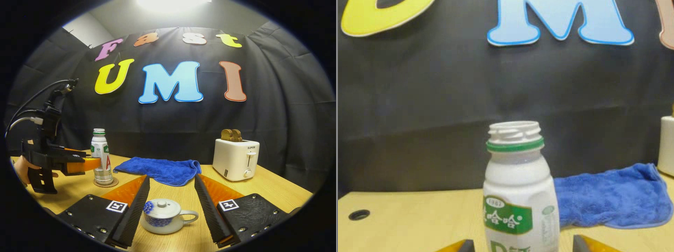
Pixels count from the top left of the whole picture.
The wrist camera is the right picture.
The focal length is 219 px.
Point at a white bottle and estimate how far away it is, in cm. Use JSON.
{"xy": [521, 218], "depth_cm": 13.8}
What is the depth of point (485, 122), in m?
0.468
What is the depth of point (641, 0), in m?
0.437
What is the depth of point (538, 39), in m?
0.438
